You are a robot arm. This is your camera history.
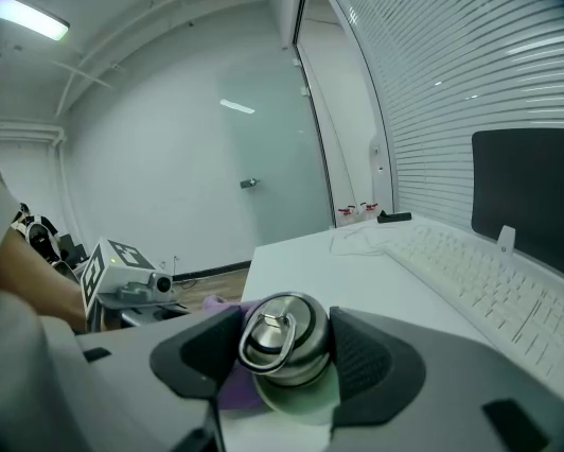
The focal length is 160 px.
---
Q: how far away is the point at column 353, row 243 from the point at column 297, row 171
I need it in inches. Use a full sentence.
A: The point at column 353, row 243 lies at a distance from the point at column 297, row 171 of about 52.5 inches.
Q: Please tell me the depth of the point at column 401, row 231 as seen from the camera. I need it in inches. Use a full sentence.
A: The point at column 401, row 231 appears at a camera distance of 15.9 inches.
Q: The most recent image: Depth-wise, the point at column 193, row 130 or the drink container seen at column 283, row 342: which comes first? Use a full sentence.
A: Comparing how far the point at column 193, row 130 and the drink container seen at column 283, row 342 are from the camera, the nearer is the drink container seen at column 283, row 342.
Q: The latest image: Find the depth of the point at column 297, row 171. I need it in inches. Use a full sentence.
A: The range from the camera to the point at column 297, row 171 is 63.3 inches.
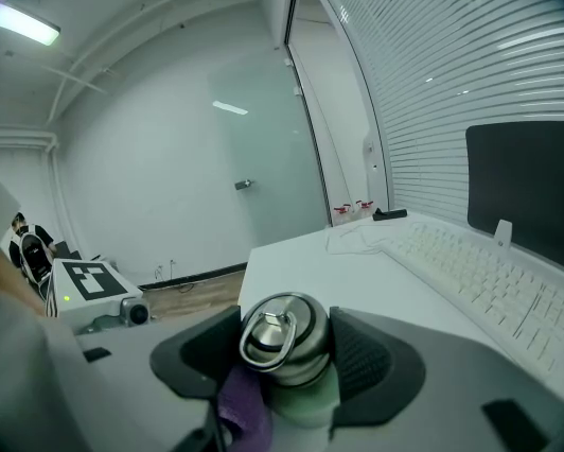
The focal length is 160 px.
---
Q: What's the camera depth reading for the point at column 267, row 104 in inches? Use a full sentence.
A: The distance between the lens and the point at column 267, row 104 is 55.0 inches.
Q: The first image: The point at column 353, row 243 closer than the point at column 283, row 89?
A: Yes.
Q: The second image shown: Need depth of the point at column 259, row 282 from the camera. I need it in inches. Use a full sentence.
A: The point at column 259, row 282 lies at roughly 13.9 inches from the camera.
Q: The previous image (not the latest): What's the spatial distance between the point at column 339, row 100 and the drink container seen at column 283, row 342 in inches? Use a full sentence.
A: From the point at column 339, row 100 to the drink container seen at column 283, row 342 it is 89.0 inches.
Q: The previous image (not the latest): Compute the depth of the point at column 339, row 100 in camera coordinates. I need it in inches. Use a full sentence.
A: The picture puts the point at column 339, row 100 at a depth of 61.9 inches.
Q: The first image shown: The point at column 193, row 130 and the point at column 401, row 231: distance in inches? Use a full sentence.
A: The vector from the point at column 193, row 130 to the point at column 401, row 231 has a length of 80.1 inches.
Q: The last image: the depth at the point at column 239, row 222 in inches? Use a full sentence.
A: Relative to the camera, the point at column 239, row 222 sits at a depth of 70.3 inches.
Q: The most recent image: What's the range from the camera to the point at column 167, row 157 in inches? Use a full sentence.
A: The point at column 167, row 157 is at a depth of 60.6 inches.
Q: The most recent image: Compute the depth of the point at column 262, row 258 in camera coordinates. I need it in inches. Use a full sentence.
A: The distance between the lens and the point at column 262, row 258 is 18.7 inches.
